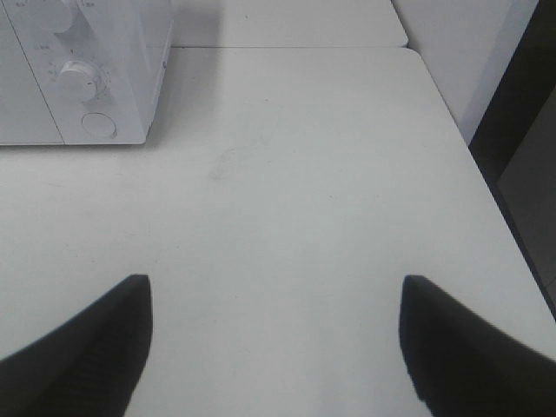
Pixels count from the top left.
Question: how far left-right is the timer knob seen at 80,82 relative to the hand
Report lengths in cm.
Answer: For the timer knob seen at 80,82: 18.7 centimeters left.

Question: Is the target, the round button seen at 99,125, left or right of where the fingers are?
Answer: I'd say left.

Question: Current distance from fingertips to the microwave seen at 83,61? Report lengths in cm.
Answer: About 39.8 centimeters straight-line.

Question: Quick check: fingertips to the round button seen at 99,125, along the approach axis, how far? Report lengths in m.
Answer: 0.387 meters ahead.

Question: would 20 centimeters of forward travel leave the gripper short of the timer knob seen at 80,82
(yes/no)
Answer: yes

